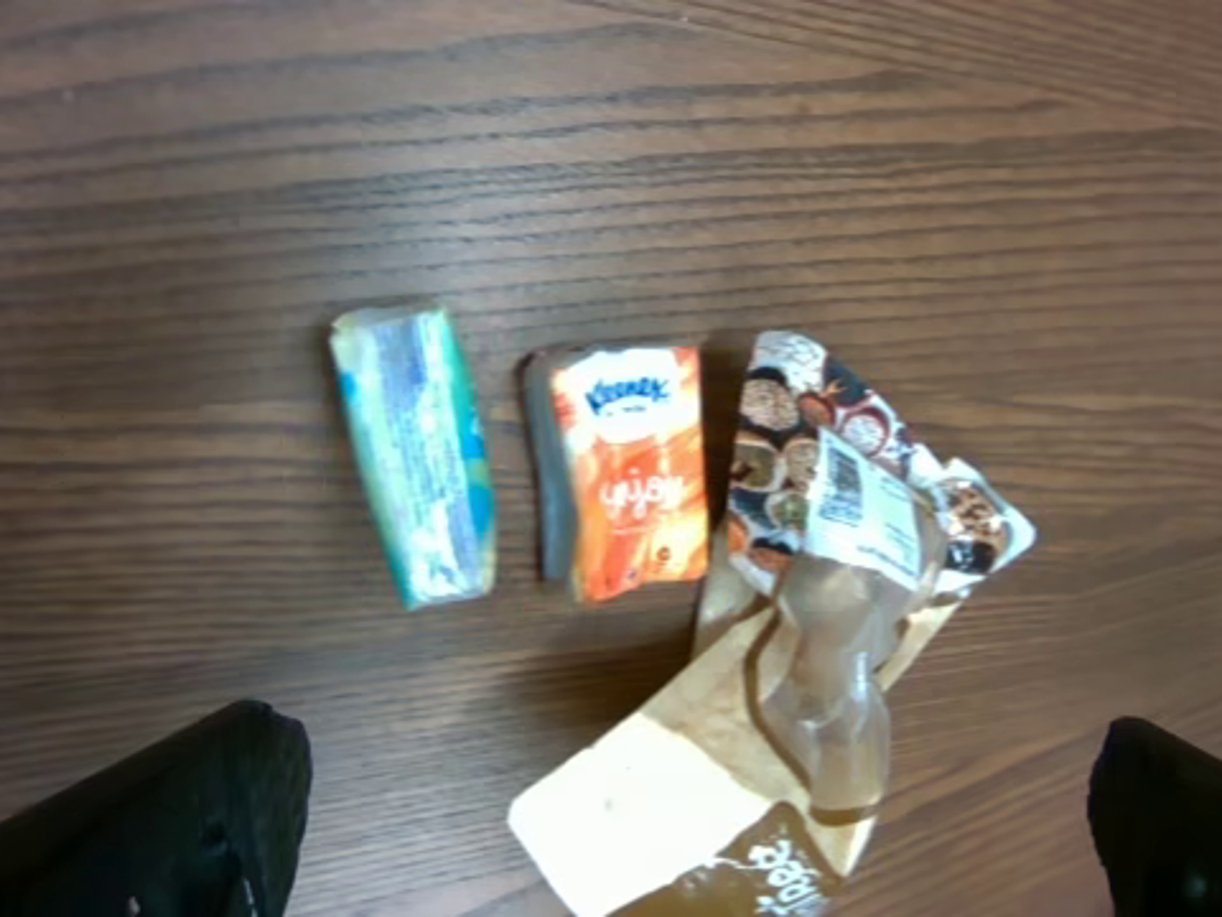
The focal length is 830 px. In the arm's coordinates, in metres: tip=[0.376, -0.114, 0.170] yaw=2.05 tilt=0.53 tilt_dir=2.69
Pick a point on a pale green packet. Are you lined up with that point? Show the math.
Pale green packet: at (395, 347)
Spot straight below the gripper: (475, 524)
Offset right in the picture ≈ -0.018 m
Offset up in the picture ≈ 0.044 m
Picture right, in the arm's axes = (cos(yaw), sin(yaw)) = (cos(2.05), sin(2.05)) = (-0.461, 0.887)
Picture up, in the arm's axes = (-sin(yaw), cos(yaw)) = (-0.887, -0.461)
Move = offset right · picture right + offset up · picture up = -0.018 · (-0.461, 0.887) + 0.044 · (-0.887, -0.461) = (-0.031, -0.036) m
Target = tip + move = (0.376, -0.114) + (-0.031, -0.036) = (0.345, -0.150) m
Length of the move = √((-0.031)² + (-0.036)²) = 0.048 m
Lined up (within 0.02 m)? 0.048 ≥ 0.02, so no
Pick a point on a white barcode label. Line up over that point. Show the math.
White barcode label: at (859, 500)
Spot straight below the gripper: (475, 524)
Offset right in the picture ≈ 0.114 m
Offset up in the picture ≈ 0.000 m
Picture right, in the arm's axes = (cos(yaw), sin(yaw)) = (cos(2.05), sin(2.05)) = (-0.461, 0.887)
Picture up, in the arm's axes = (-sin(yaw), cos(yaw)) = (-0.887, -0.461)
Move = offset right · picture right + offset up · picture up = 0.114 · (-0.461, 0.887) + 0.000 · (-0.887, -0.461) = (-0.053, 0.101) m
Target = tip + move = (0.376, -0.114) + (-0.053, 0.101) = (0.323, -0.013) m
Length of the move = √((-0.053)² + 0.101²) = 0.114 m
Already lined up (within 0.02 m)? 0.114 ≥ 0.02, so no
